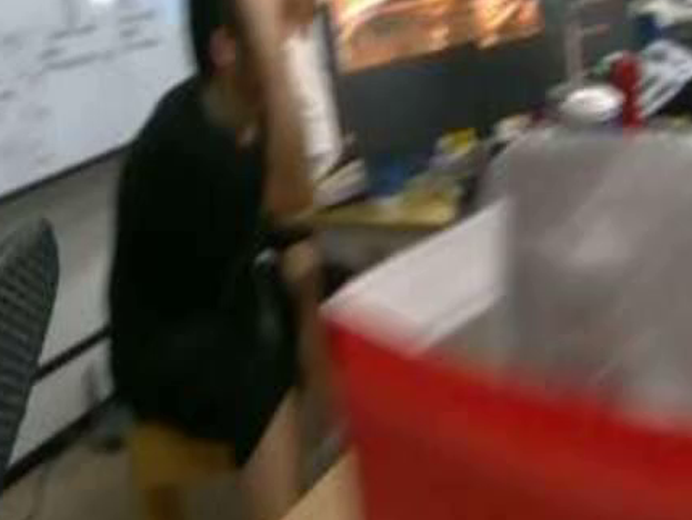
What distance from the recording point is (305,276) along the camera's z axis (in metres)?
1.769

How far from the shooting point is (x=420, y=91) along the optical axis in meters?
1.388

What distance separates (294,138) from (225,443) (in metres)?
0.511

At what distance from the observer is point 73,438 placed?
285.3 centimetres

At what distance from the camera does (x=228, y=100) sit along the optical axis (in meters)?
1.645

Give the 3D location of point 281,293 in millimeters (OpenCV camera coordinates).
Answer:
(-145, 52, 1755)

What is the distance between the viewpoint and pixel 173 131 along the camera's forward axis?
5.392 feet

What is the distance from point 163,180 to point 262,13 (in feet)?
1.099

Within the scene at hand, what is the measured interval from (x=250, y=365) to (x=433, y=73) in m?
0.618

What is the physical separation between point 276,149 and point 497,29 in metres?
0.484

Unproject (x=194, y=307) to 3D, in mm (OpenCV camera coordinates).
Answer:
(-325, 74, 1680)

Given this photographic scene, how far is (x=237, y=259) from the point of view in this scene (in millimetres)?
1666

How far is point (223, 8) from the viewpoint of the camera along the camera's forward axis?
1601 millimetres

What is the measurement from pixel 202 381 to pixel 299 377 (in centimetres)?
23.5

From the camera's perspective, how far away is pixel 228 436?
1.687 m

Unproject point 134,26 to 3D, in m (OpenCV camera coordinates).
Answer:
(-0.757, -0.626, 2.730)

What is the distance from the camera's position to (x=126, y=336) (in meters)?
1.715
